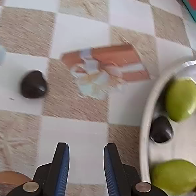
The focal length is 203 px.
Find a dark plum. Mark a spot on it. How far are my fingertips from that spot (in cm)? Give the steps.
Where the fingertips would meet: at (83, 148), depth ≈ 13.1 cm
Dark plum: at (33, 84), depth ≈ 17.5 cm
Ahead = object depth - fingertip depth = 17.5 - 13.1 = 4.4 cm
Right of the fingertips ≈ -4.5 cm
Down from the fingertips ≈ -4.5 cm
Distance = √(ahead² + right² + down²) = √(4.4² + (-4.5)² + (-4.5)²) = 7.7 cm
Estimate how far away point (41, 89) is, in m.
0.177
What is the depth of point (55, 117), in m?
0.188
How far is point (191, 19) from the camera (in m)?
0.293
